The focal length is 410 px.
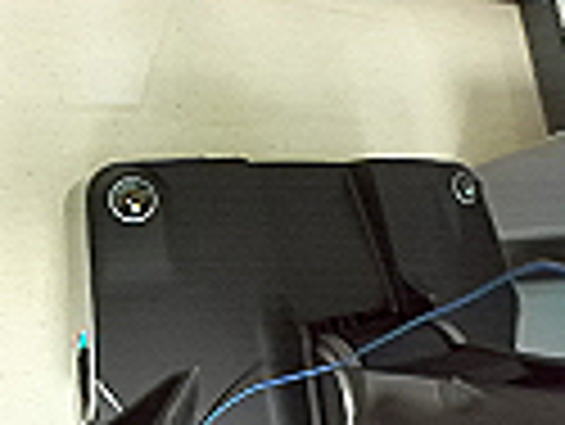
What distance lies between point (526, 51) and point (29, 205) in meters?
1.507

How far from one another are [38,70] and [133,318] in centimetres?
54.2

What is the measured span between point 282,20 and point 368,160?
1.706ft

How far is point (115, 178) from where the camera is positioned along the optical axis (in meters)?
0.466

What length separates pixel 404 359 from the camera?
440 mm

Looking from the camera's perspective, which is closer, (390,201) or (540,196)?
(390,201)

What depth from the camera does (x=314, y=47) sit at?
101.6 cm

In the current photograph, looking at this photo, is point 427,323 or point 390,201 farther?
point 390,201

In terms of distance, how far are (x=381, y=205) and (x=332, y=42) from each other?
1.934 feet

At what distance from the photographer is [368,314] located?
584 mm

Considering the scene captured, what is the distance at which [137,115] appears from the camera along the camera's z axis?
30.80 inches

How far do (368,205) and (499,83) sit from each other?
3.042 ft

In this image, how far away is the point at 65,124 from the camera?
0.718 meters

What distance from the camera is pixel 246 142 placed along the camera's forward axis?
2.902 ft

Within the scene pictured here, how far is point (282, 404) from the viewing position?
0.451m

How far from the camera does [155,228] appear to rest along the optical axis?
47.7cm

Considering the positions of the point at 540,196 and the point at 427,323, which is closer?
the point at 427,323

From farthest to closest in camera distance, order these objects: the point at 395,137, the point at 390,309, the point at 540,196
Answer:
the point at 395,137 > the point at 540,196 > the point at 390,309

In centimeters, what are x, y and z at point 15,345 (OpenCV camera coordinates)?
(-42.4, 21.3, 62.4)

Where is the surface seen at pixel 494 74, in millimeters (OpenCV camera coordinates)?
(646, -422, 1304)

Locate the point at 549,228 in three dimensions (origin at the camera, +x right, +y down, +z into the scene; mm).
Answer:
(549, 33, 890)

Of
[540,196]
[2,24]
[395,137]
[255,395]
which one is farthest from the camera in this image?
[395,137]

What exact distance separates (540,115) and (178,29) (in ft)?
3.798
